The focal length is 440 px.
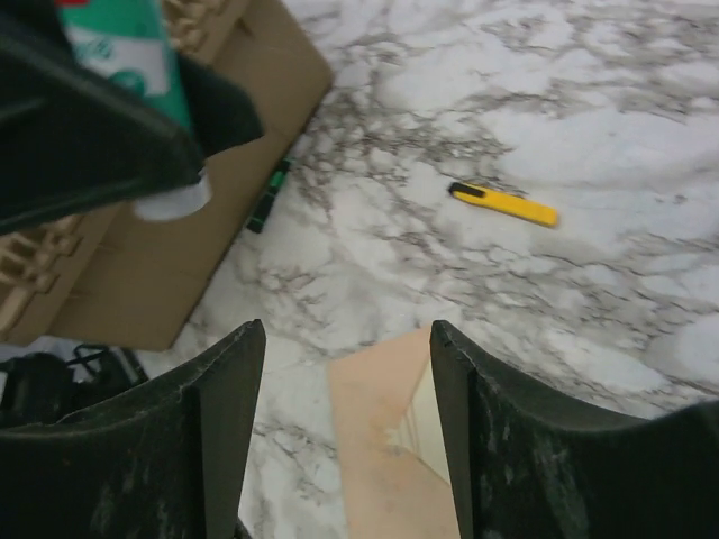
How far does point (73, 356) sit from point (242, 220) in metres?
0.28

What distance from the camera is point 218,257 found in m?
0.54

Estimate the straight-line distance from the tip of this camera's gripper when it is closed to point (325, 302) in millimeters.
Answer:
294

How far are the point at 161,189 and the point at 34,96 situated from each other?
32 mm

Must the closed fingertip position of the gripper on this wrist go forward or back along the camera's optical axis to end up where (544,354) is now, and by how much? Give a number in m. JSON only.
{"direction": "forward", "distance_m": 0.168}

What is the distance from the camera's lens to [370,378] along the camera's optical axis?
384mm

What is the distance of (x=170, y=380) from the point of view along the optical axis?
9.5 cm

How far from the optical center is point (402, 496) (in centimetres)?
33.4

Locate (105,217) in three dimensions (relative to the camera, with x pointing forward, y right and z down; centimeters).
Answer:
(40.2, -23.8, -5.1)

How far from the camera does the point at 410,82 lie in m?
0.48

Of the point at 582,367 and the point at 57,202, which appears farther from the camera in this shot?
the point at 582,367

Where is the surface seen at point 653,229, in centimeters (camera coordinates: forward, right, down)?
(30.6, 20.4, -3.0)

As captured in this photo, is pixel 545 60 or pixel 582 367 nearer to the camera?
pixel 582 367

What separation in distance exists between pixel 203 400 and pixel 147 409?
0.02 m

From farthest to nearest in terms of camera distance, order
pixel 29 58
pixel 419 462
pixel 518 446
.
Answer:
1. pixel 419 462
2. pixel 29 58
3. pixel 518 446

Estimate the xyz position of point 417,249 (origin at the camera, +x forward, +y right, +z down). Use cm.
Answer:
(40.4, 5.0, -2.1)

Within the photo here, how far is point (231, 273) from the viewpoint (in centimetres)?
53.3

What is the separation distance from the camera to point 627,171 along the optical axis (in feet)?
1.08

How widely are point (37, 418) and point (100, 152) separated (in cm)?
46.4

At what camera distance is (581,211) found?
1.105 ft

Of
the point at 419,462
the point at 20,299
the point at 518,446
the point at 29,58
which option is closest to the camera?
the point at 518,446

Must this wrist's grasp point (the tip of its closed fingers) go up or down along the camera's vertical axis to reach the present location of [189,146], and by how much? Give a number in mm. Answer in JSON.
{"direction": "up", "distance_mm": 47}

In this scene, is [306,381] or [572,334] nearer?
[572,334]

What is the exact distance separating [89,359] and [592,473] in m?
0.62

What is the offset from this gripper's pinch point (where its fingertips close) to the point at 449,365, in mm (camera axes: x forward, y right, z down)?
(-35, 28, 5)

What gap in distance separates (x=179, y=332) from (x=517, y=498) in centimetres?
54.0

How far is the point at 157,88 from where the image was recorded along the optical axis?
0.321ft
